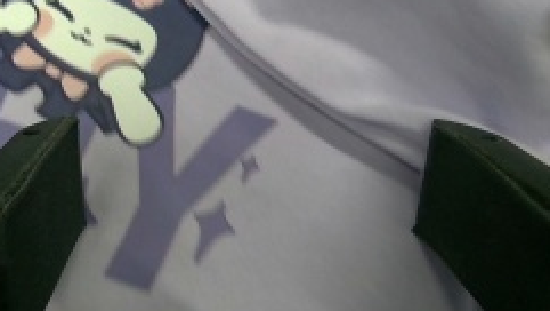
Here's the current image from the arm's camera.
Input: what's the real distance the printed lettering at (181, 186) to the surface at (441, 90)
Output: About 2.3 inches.
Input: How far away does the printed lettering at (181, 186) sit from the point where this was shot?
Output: About 4.3 inches.
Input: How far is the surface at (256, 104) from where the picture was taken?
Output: About 4.0 inches.
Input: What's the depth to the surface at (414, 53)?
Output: About 4.1 inches.
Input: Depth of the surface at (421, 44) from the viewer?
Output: About 4.2 inches.
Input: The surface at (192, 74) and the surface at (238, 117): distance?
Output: About 0.6 inches.
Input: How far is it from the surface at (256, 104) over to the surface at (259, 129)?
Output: About 0.2 inches.
